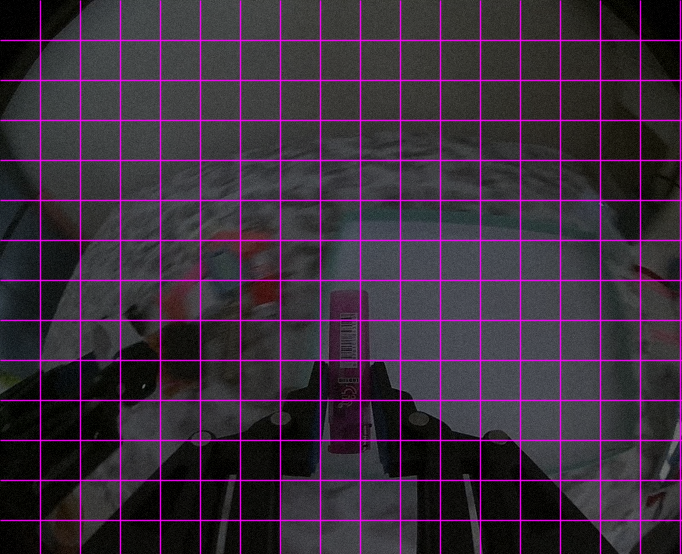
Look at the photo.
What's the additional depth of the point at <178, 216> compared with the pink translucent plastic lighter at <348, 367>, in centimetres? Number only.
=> 27.2
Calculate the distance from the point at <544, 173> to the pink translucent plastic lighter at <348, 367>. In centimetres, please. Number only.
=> 42.4
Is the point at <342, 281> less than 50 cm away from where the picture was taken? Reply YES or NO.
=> YES
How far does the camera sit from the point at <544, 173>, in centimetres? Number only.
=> 28.8
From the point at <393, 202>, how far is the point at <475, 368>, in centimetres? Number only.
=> 20.5
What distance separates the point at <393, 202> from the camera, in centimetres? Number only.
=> 29.0
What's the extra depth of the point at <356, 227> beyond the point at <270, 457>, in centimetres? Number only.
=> 20.6
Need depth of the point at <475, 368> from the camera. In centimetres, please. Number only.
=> 18.8
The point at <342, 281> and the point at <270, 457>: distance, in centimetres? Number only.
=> 20.0
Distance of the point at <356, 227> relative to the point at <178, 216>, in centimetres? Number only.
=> 34.3
